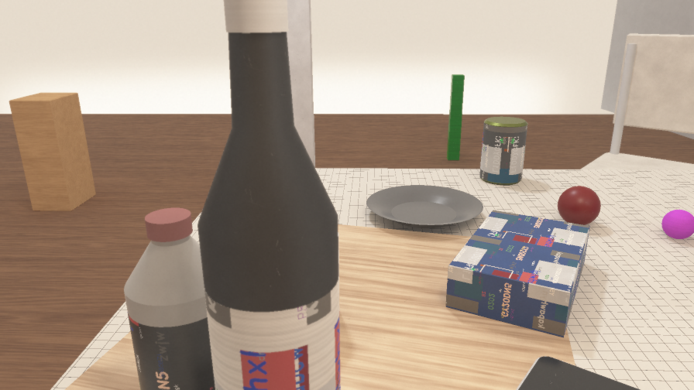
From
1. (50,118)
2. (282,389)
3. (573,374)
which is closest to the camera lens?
(282,389)

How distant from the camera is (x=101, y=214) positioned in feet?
8.375

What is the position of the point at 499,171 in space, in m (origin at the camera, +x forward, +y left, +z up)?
(0.919, -0.268, 0.041)

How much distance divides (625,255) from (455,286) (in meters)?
0.271

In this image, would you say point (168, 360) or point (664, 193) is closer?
point (168, 360)

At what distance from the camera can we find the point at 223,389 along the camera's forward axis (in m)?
0.294

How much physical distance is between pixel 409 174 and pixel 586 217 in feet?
1.150

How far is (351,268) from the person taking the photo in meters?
0.634

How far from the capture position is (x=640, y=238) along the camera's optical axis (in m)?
0.709

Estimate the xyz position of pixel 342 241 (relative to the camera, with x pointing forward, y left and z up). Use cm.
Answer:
(70.9, 0.6, -6.2)

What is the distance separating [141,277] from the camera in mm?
351

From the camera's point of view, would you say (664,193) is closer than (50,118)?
Yes

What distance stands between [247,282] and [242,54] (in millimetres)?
110

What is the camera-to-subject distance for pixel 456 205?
813 millimetres

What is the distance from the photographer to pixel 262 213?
0.254 meters

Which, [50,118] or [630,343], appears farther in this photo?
[50,118]

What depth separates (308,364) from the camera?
0.928 ft

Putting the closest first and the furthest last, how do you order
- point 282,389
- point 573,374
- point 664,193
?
1. point 282,389
2. point 573,374
3. point 664,193

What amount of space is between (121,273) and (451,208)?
1.565 metres

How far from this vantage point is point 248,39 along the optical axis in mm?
244

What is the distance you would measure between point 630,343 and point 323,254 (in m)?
0.365

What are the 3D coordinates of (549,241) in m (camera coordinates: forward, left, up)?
(0.584, -0.225, -0.052)

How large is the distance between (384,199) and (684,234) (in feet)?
1.345
